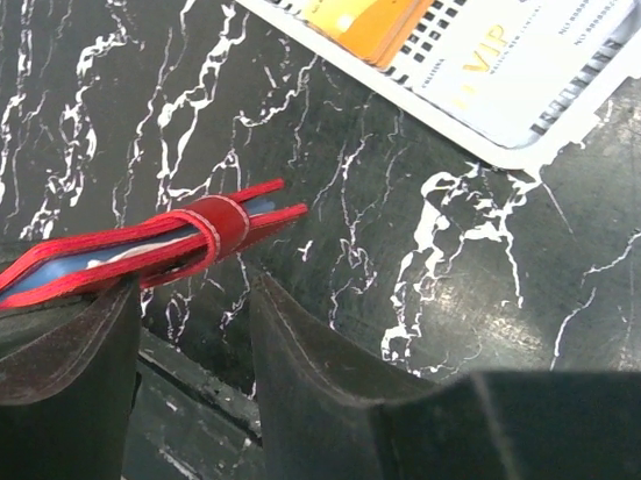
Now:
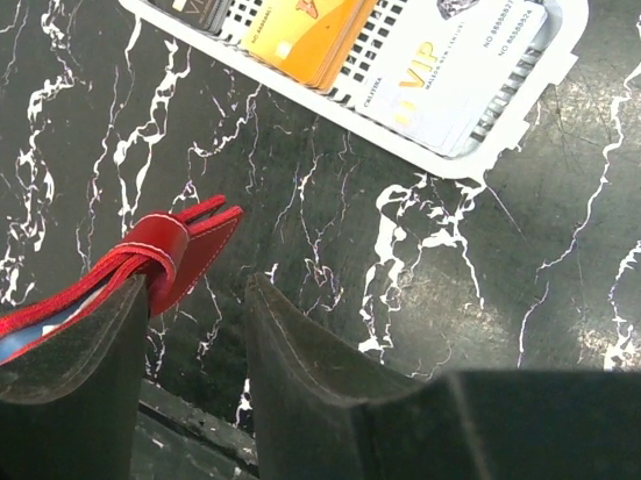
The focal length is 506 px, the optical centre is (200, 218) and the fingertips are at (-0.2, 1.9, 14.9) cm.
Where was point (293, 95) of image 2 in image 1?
[350, 70]
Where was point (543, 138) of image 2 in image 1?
[611, 137]
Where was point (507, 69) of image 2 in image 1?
[582, 60]
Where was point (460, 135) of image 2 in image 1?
[520, 126]
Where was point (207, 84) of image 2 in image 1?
[261, 53]
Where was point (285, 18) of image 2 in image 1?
out of view
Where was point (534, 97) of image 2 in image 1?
[607, 92]
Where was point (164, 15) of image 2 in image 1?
out of view
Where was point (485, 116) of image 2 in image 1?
[550, 109]
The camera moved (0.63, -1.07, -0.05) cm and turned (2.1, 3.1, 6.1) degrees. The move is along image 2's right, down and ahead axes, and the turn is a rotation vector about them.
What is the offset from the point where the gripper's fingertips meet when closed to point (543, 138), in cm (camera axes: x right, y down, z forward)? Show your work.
Match in image 1: (611, 137)
Lens distortion: small
With the camera's turn undone = (611, 137) rotated by (-2.1, -3.1, -6.1) degrees = (556, 119)
Disparity in y = 119 - 138 = -19 px
Pixels from centre = 119 - 218 = -99 px
Depth = (focal length · move down - pixels from centre · move ahead) / disparity = (506 · (-1.07) - (-99) · (-0.05)) / (-19) = (-541.42 - 4.95) / (-19) = -546.37 / (-19) = 28.8 cm
Right of the camera ≈ 19.8 cm
Down from the camera ≈ -4.6 cm
From the fingertips = (right, down, depth) - fingertips = (19.8, -4.6, 28.8) - (-0.2, 1.9, 14.9) = (20.0, -6.5, 13.9) cm
Is that point where the fingertips would close? no
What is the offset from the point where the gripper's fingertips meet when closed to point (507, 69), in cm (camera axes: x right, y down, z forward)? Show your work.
Match in image 1: (582, 60)
Lens distortion: small
With the camera's turn undone = (582, 60) rotated by (-2.1, -3.1, -6.1) degrees = (520, 49)
Disparity in y = 49 - 69 = -20 px
Pixels from centre = 49 - 218 = -169 px
Depth = (focal length · move down - pixels from centre · move ahead) / disparity = (506 · (-1.07) - (-169) · (-0.05)) / (-20) = (-541.42 - 8.45) / (-20) = -549.87 / (-20) = 27.5 cm
Right of the camera ≈ 16.9 cm
Down from the camera ≈ -8.2 cm
From the fingertips = (right, down, depth) - fingertips = (16.9, -8.2, 27.5) - (-0.2, 1.9, 14.9) = (17.1, -10.1, 12.6) cm
Is that point where the fingertips would close? no
